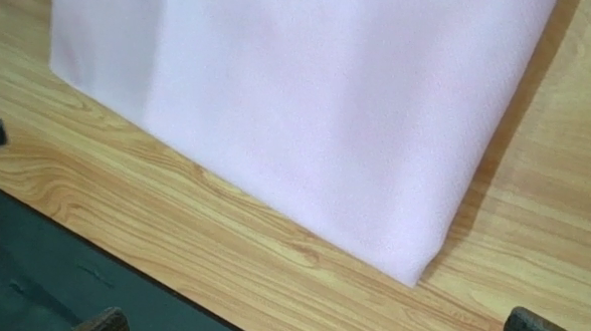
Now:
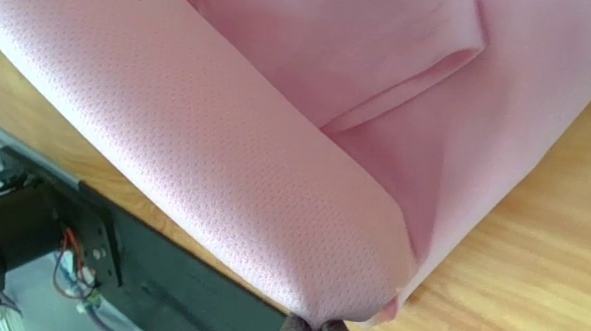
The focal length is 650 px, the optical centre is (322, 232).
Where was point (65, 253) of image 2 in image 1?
out of view
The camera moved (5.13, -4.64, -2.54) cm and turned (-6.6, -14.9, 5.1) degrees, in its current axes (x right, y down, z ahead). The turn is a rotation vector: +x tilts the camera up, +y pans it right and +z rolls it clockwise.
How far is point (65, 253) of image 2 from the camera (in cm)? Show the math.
In image 1: out of view, so can't triangulate
Depth: about 57.9 cm
